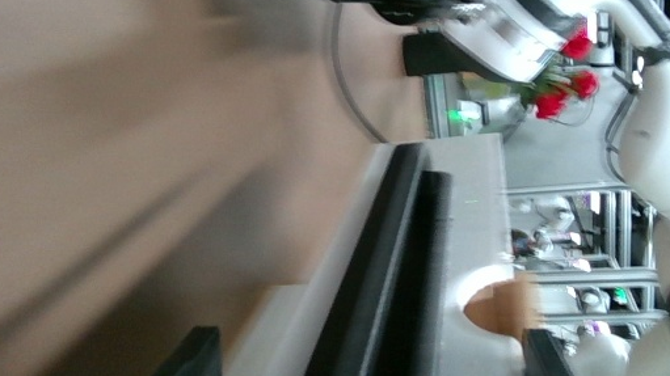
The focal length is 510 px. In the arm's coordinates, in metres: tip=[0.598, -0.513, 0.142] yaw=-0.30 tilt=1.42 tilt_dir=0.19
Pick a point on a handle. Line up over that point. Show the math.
Handle: pixel (376, 322)
Going straight down, the gripper lands at: (366, 338)
Gap right in the image ~ 0.003 m
Gap up in the image ~ 0.005 m
Image right, in the arm's axes = (cos(yaw), sin(yaw)) = (cos(-0.30), sin(-0.30)) = (0.955, -0.296)
Image up, in the arm's axes = (-sin(yaw), cos(yaw)) = (0.296, 0.955)
Move = gap right * image right + gap up * image up = 0.003 * (0.955, -0.296) + 0.005 * (0.296, 0.955) = (0.004, 0.004) m
Goal = tip + move = (0.598, -0.513) + (0.004, 0.004) = (0.602, -0.509) m
Length of the move = sqrt(0.004**2 + 0.004**2) = 0.006 m
Lined up to begin with (within 0.02 m)? 0.006 < 0.02, so yes
